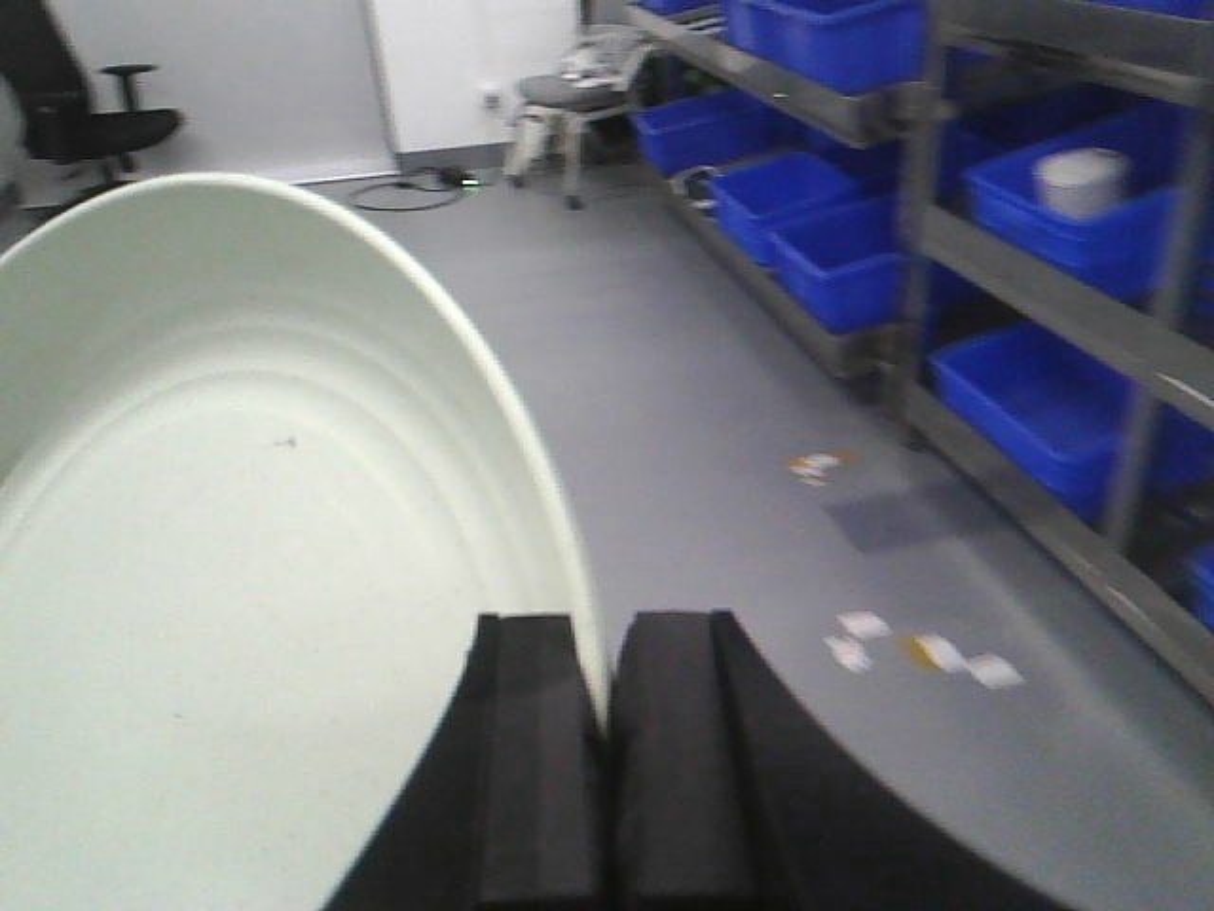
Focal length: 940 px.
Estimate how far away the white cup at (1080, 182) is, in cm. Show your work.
Actual span ~ 12.6 cm
Opposite edges: (1080, 148), (1080, 219)
Span in the image = 219 - 148 = 71 px
Depth = focal length * actual span / span in the image = 940 * 12.6 / 71 = 166.8 cm
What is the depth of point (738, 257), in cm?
250.8
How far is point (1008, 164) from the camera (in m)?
1.686
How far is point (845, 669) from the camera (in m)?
1.504
